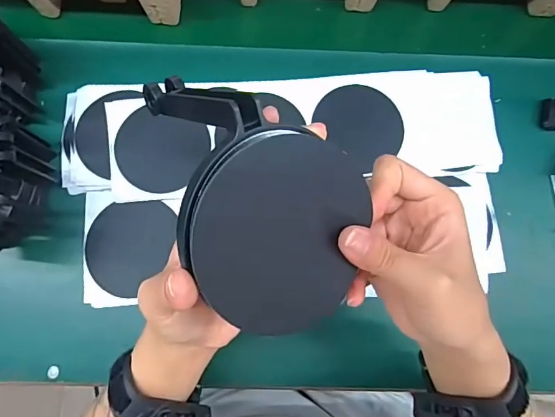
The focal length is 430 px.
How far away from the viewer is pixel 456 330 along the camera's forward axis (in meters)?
0.242

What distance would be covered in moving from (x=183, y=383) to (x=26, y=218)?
0.231 meters

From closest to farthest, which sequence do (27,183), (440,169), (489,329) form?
(489,329) < (27,183) < (440,169)

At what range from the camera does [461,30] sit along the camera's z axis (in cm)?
50.3

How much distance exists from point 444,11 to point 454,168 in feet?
0.683

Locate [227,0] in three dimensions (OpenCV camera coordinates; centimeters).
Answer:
(-6.4, -26.3, 50.6)

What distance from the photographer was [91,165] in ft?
1.402

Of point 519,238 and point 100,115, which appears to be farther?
point 519,238

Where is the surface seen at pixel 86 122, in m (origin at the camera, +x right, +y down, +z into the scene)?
(-0.197, -0.092, 0.434)

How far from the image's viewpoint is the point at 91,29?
497 mm

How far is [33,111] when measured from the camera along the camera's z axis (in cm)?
44.5

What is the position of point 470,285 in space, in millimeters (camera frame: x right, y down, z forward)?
(102, 38, 240)

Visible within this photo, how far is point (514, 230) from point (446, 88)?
0.558 ft

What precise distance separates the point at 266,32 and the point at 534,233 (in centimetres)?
38.6

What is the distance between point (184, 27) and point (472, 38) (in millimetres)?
358

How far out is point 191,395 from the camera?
32.9cm

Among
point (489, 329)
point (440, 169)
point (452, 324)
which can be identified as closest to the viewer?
point (452, 324)

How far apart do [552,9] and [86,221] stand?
0.575 m

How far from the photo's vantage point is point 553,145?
477 millimetres

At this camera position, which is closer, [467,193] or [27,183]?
[27,183]

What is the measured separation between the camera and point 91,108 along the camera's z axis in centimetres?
43.6

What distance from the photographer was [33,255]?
447 millimetres

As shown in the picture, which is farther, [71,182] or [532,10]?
[532,10]
